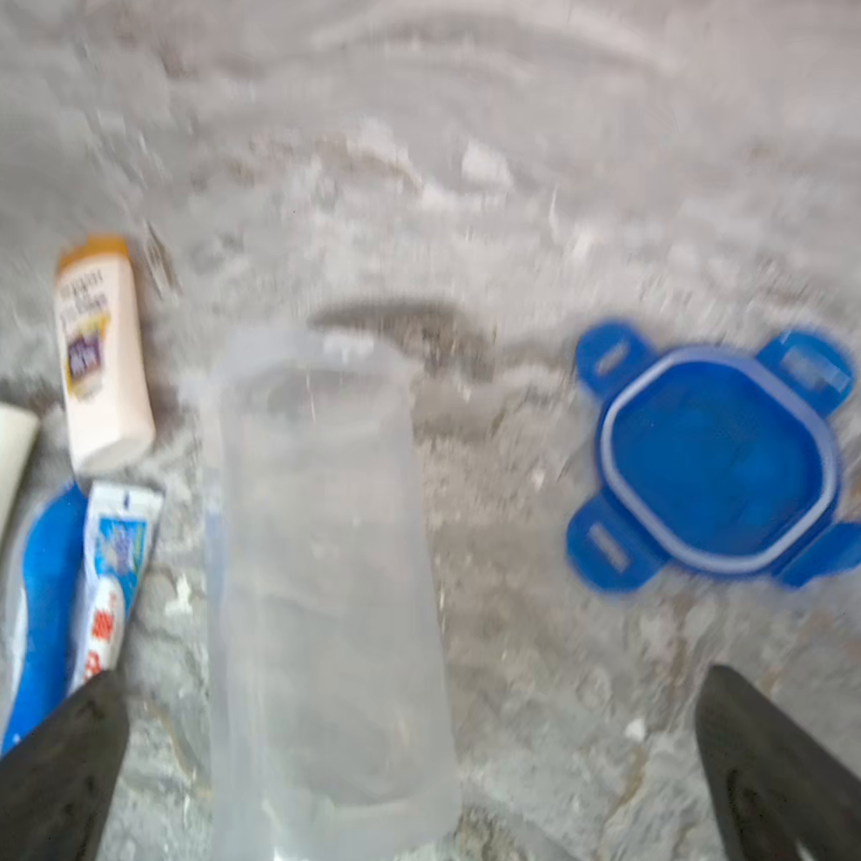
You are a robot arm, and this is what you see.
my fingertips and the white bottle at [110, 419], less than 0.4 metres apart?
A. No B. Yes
B
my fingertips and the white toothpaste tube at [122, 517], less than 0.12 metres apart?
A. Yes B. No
B
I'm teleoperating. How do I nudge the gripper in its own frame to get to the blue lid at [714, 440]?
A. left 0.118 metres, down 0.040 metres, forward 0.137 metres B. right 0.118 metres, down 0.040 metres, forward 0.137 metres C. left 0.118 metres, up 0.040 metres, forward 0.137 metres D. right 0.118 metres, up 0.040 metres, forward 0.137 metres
B
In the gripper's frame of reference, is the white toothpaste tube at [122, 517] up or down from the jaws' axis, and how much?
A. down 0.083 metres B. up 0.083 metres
A
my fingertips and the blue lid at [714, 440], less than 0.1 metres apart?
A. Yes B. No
B
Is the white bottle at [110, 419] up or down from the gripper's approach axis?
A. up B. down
B
